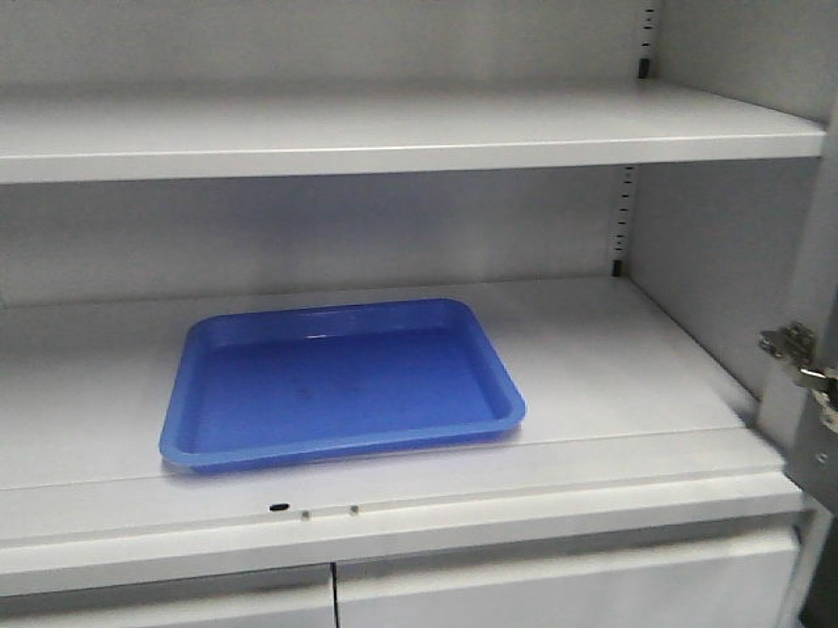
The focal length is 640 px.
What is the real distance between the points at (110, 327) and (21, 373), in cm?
12.1
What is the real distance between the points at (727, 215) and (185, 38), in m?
0.657
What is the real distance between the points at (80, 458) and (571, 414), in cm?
46.9
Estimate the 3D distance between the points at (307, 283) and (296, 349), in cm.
19.6
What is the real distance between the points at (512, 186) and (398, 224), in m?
0.172
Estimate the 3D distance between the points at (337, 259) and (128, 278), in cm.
28.9
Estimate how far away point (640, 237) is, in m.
0.860
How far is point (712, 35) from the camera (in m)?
0.679
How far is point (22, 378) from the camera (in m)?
0.703
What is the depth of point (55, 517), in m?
0.525
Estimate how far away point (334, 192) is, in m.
0.883
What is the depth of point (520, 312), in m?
0.844
